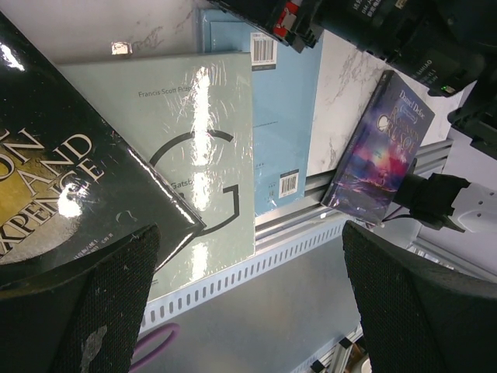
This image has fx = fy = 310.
Between the teal book at pixel 285,74 and the black book at pixel 78,189, the one farther from the gripper's fingertips is the teal book.
Pushing the dark blue book at pixel 396,120 to the teal book at pixel 285,74 moves it, in depth from the camera, closer
The dark blue book at pixel 396,120 is, relative to the gripper in this image, on the right.
Sliding the dark blue book at pixel 396,120 over to the black book at pixel 78,189 would move it in the image in this vertical direction: down.
